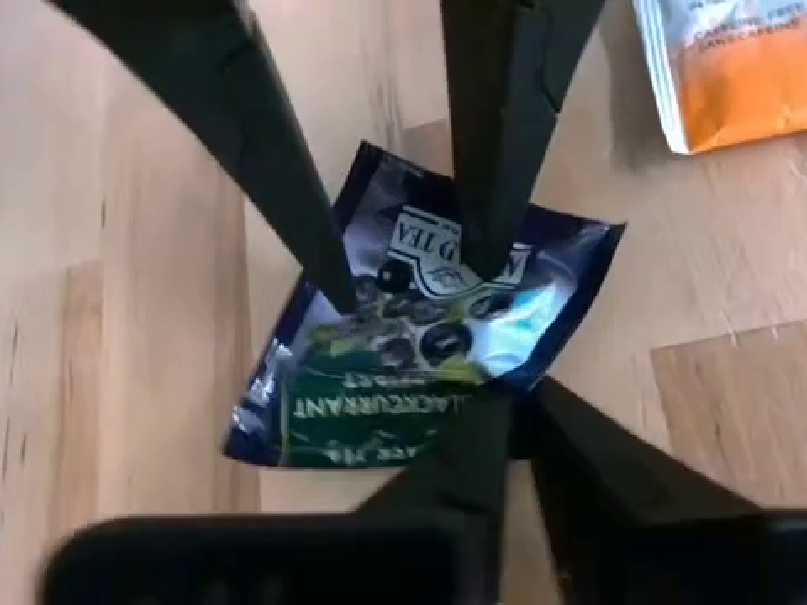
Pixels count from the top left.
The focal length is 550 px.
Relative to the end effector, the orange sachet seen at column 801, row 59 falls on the right.
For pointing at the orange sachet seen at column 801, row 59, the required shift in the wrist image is up.
